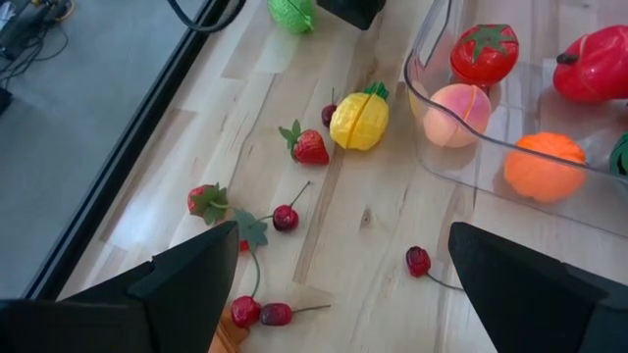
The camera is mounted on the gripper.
> If the camera rolled a half turn around its lens axis, which side of the image would the red fruit at (417, 258) be on, left or right?
Left
> If a vertical crop line were drawn between the strawberry at (306, 145) and the red fruit at (417, 258), which side, right or left, should you keep to retain the red fruit at (417, 258)?
Right
